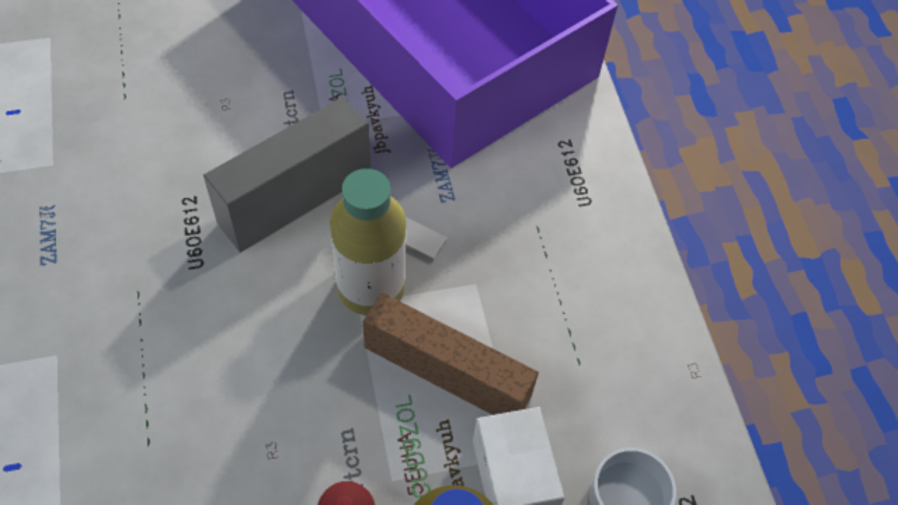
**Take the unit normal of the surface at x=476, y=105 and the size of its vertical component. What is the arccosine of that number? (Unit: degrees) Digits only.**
90

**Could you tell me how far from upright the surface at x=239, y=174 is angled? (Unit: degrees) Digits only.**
90

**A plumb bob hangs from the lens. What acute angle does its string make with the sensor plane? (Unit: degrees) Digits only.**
59

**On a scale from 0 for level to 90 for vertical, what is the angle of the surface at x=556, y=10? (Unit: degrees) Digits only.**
90

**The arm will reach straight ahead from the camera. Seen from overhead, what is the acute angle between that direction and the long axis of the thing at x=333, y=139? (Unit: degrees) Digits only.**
48

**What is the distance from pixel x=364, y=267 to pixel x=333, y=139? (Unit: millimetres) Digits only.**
110

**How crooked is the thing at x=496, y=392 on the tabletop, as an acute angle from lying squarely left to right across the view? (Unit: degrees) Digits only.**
29

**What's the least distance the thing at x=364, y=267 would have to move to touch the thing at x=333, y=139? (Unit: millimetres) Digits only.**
54

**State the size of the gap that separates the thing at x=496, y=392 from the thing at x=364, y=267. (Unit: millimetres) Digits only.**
5

